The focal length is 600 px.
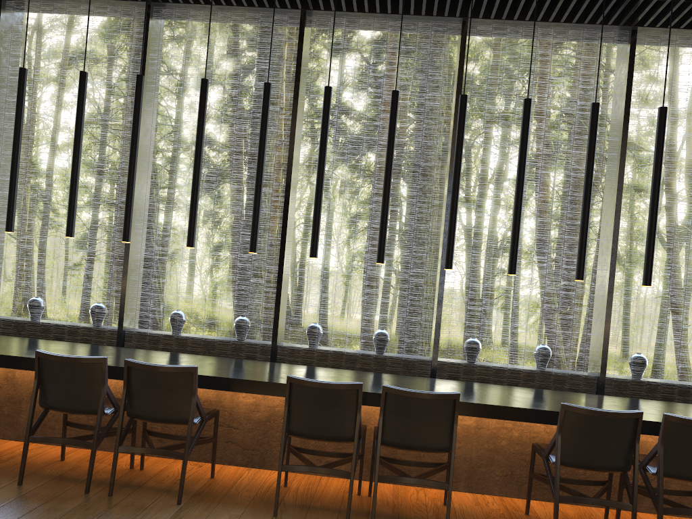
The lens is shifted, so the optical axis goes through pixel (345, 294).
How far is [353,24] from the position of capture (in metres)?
5.78

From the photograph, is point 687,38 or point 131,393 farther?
point 687,38

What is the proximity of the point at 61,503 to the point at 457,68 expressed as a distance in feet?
15.5

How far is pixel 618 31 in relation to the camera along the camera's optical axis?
5436 millimetres

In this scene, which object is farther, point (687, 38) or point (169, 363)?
point (687, 38)

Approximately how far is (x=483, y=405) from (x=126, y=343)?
357 cm

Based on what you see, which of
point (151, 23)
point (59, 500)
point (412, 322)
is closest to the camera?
point (59, 500)

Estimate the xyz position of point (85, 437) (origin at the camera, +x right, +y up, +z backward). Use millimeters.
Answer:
(-1667, -912, -3827)

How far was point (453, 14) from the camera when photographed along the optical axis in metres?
5.45

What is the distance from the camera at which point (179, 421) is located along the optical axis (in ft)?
12.2

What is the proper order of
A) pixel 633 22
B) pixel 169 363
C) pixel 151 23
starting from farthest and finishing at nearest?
pixel 151 23
pixel 633 22
pixel 169 363

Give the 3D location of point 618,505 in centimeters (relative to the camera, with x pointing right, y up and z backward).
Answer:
(156, -121, -343)

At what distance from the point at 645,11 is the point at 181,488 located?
5203 millimetres

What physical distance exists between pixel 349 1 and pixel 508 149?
201 cm

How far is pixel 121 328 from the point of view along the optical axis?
225 inches

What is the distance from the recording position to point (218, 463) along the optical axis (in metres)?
4.42

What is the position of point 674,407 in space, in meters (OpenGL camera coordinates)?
(2.48, -0.85, -4.52)

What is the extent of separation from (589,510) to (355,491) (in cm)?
162

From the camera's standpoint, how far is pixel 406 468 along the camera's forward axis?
431 cm

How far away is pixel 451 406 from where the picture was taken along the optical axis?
3529 mm

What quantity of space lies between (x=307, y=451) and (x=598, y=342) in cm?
304

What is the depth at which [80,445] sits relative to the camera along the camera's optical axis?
12.1ft
